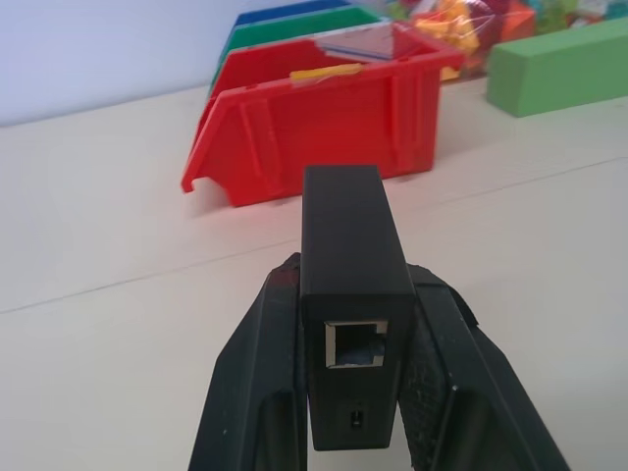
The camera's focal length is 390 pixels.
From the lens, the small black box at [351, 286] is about 65 millimetres away.
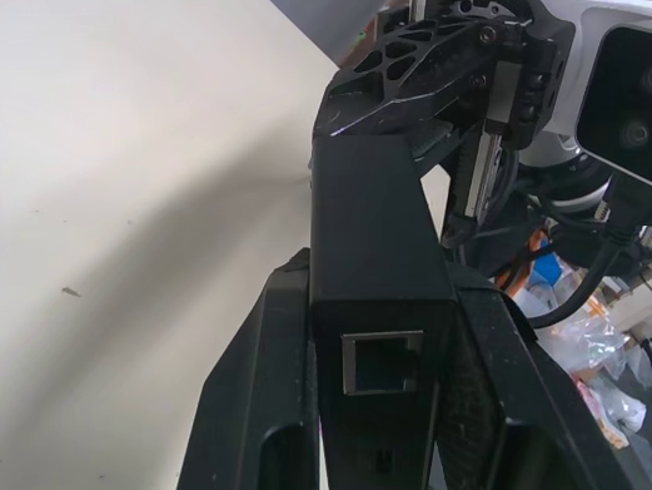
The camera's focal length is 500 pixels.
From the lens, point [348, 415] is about 77 millimetres away.
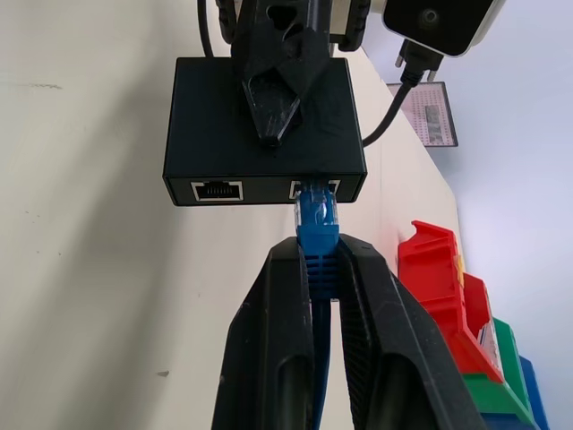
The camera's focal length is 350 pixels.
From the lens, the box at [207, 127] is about 104 millimetres away.
